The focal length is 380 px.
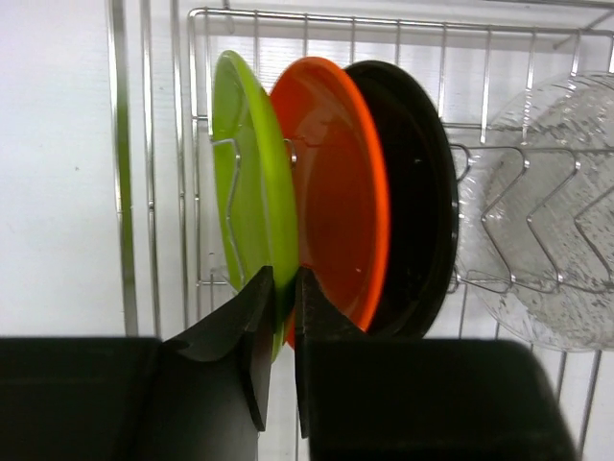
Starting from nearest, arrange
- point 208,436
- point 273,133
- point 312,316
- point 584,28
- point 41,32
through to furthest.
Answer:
point 208,436
point 312,316
point 273,133
point 41,32
point 584,28

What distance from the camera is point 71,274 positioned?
271 mm

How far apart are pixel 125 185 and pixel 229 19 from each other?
0.13 meters

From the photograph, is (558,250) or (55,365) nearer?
(55,365)

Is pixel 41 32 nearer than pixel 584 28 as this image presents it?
Yes

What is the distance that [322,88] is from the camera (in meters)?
0.17

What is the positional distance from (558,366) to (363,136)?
1.004 ft

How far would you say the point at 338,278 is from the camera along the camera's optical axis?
16.8 centimetres

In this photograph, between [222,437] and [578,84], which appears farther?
[578,84]

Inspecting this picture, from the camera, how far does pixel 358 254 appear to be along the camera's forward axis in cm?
15.3

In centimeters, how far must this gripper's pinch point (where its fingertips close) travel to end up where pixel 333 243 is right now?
3.2

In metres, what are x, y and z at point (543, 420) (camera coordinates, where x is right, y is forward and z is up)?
(0.019, 0.029, -0.015)

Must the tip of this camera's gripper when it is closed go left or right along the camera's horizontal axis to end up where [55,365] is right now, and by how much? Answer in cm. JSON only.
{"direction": "left", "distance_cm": 1.6}

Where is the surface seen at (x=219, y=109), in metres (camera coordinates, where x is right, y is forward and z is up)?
(-0.044, 0.204, 0.068)

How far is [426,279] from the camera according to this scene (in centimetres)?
15.1

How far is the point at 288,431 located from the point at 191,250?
17.0 centimetres

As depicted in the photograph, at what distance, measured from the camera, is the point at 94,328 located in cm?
28.0

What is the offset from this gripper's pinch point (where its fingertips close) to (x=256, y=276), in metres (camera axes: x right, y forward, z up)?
(-0.010, -0.019, 0.002)

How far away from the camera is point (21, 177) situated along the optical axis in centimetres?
25.7

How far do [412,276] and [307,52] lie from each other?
0.576 ft

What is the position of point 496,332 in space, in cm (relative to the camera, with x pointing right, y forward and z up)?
(16.1, 30.6, -8.1)

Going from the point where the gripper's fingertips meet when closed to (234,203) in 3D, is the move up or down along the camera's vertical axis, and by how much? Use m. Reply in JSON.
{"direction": "up", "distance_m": 0.034}

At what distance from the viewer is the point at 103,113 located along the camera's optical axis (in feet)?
0.83

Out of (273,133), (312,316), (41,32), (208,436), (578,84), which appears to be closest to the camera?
(208,436)

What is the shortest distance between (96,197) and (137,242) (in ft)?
0.14

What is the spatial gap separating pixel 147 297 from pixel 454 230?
0.22 meters

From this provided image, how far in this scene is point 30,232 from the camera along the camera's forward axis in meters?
0.26
